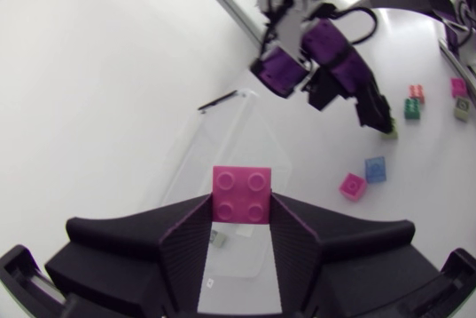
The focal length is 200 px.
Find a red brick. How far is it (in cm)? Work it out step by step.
Location: (241, 193)
Edge pixels: (239, 223), (242, 167)
Apparent size = √((242 - 239)² + (223 - 167)²) = 56 px
Physical size ≈ 3.0 cm
Depth = focal length · physical size / apparent size = 200 · 3.0 / 56 = 10.7 cm
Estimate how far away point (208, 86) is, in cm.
93.1
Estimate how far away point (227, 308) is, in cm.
26.4
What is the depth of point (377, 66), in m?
0.376
